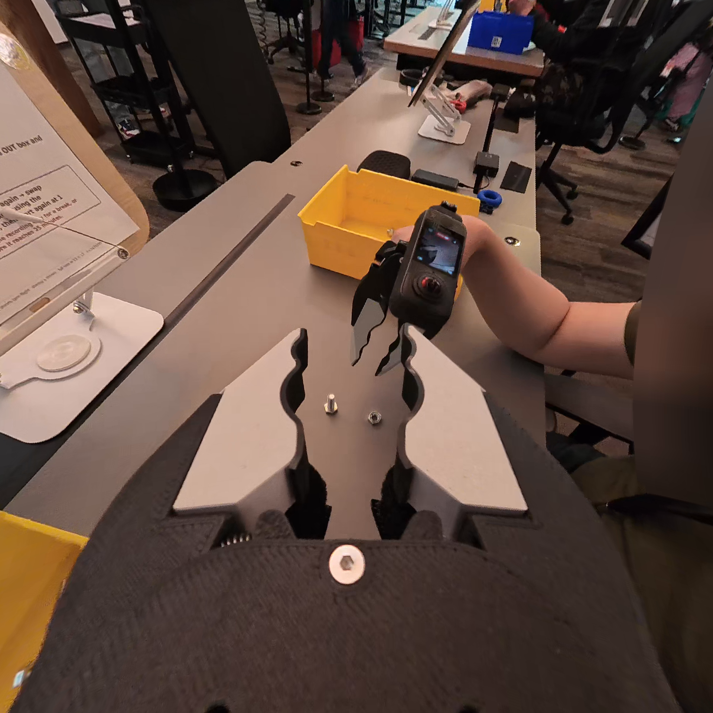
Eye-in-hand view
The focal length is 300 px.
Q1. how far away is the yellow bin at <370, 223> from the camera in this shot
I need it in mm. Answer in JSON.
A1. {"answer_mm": 673}

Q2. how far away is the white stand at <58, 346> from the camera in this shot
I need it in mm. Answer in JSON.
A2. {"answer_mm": 423}

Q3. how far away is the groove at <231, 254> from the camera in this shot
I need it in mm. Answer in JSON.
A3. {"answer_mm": 583}

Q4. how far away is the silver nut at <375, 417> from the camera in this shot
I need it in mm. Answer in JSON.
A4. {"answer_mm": 413}

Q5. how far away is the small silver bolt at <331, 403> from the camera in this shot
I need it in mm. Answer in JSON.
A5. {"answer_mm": 401}

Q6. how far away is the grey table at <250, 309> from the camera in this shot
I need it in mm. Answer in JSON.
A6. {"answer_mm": 506}

